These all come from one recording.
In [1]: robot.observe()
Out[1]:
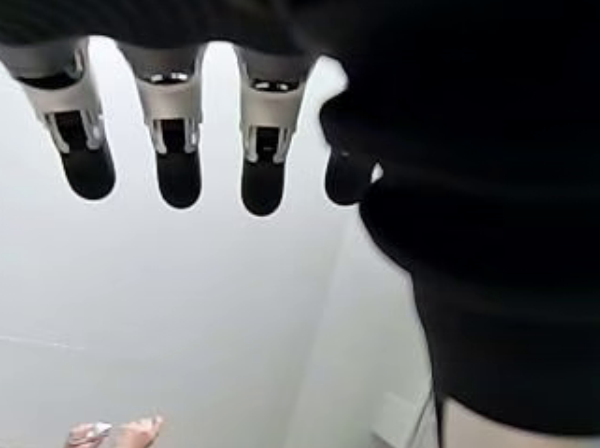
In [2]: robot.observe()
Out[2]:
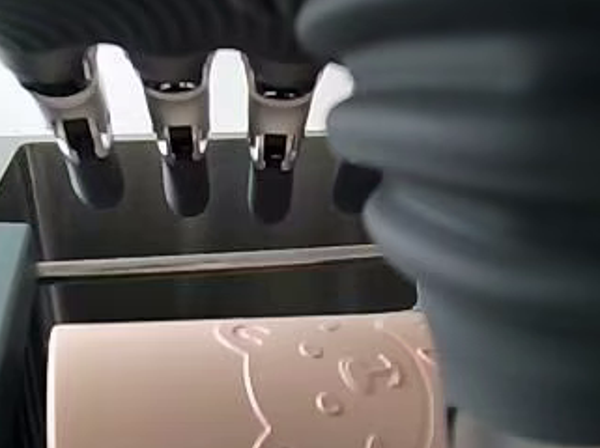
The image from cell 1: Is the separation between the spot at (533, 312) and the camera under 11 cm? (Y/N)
Y
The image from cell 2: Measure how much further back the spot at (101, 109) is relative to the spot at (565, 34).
9.6 cm
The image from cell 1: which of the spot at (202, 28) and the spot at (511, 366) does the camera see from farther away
the spot at (202, 28)
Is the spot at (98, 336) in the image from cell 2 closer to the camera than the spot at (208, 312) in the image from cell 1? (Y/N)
Y
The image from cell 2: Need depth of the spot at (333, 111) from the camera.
6.7 cm
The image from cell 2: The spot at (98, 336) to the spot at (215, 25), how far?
6.0 cm
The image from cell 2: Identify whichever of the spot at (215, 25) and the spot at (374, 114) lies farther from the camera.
the spot at (215, 25)
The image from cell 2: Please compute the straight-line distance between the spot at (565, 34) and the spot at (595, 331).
2.7 cm
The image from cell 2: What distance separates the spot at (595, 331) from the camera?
5.6 cm
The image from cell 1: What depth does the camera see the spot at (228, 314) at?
208.6 cm
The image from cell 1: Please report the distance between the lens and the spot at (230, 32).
8.6 cm
